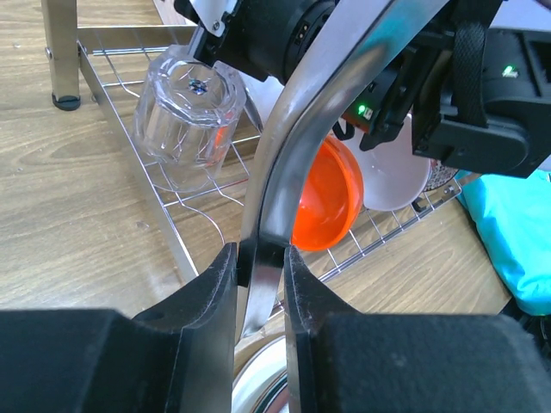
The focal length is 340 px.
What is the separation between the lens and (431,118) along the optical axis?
18.3 centimetres

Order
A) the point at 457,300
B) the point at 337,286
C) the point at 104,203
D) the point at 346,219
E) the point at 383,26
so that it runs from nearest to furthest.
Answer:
the point at 383,26, the point at 346,219, the point at 104,203, the point at 337,286, the point at 457,300

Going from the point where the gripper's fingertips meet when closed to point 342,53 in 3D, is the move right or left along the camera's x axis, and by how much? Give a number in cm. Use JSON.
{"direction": "right", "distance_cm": 2.4}

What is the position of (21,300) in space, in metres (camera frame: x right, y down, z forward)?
(-0.193, 0.068, 0.250)

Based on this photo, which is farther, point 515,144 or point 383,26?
point 515,144

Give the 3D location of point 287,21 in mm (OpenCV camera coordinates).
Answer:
(6, -111, 197)

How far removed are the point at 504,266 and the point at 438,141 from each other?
17.63 inches

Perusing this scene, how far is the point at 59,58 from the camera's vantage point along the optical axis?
268 mm

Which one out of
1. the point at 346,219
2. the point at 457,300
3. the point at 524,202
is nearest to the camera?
the point at 346,219

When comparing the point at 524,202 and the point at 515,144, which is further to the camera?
the point at 524,202

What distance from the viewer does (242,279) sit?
138 mm

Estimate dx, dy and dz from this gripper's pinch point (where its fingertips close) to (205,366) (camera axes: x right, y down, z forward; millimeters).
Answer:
(-11, 18, -71)

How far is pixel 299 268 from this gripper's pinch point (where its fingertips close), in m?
0.038

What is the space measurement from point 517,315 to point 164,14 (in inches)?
26.00

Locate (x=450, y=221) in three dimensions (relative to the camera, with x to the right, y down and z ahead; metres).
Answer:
(0.274, 0.017, 0.530)

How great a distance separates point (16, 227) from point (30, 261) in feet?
0.101

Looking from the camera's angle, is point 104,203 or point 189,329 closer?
point 189,329

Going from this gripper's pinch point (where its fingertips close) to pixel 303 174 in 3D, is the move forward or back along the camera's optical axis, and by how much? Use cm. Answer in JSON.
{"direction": "back", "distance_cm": 3.5}

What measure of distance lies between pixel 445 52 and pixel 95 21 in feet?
1.237

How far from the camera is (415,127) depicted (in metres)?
0.198

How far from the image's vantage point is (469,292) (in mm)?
486

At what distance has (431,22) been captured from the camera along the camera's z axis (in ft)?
0.529

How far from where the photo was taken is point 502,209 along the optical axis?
0.533 metres

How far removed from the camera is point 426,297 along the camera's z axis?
0.443 meters

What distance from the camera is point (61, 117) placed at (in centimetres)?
31.6

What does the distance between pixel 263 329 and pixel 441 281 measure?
282 mm

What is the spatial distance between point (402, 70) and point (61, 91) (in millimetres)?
292
